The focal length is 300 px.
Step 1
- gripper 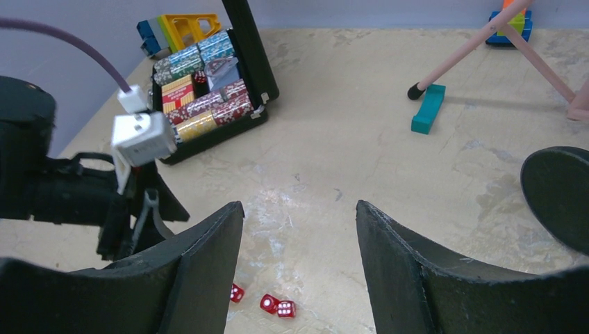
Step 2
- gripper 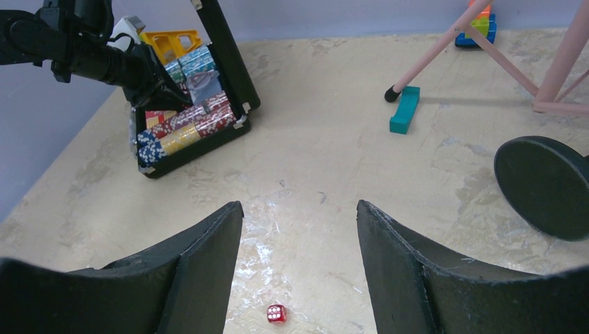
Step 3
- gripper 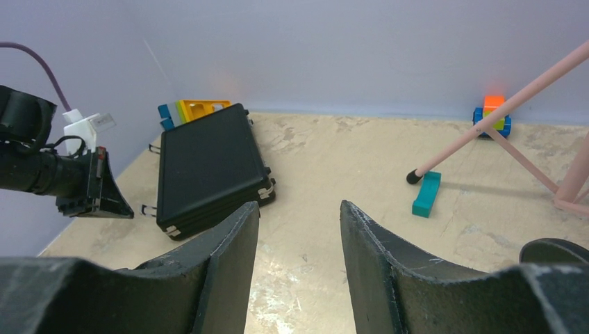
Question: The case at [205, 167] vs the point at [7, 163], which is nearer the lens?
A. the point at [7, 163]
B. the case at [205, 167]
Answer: A.

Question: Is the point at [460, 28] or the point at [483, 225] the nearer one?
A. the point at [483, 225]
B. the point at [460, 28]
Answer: A.

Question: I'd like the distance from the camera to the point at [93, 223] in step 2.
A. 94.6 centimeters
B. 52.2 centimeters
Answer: B.

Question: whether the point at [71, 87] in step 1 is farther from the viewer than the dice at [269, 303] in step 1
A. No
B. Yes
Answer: B.

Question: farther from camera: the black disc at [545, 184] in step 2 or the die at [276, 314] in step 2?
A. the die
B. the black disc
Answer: A.

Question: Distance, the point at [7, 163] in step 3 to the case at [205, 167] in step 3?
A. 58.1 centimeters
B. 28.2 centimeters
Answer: B.

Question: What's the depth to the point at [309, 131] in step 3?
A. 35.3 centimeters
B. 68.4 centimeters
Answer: B.

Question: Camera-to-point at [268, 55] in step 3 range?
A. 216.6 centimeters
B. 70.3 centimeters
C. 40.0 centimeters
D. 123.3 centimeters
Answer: B.

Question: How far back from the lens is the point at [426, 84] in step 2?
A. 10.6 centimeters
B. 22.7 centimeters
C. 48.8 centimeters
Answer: C.

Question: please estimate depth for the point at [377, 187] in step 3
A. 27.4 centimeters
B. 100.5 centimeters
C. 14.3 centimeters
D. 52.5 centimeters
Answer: D.

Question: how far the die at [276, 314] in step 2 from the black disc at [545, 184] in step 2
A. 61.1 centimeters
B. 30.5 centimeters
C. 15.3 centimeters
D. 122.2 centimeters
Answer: B.

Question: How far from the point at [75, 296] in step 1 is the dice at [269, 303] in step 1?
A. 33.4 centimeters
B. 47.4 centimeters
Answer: A.

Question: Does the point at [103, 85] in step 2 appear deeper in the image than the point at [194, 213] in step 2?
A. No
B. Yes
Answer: B.

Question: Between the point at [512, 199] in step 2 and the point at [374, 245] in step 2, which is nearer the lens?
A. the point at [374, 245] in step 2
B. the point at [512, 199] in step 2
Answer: A.

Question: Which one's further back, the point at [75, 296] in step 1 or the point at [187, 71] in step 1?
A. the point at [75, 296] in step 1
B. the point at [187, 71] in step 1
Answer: B.

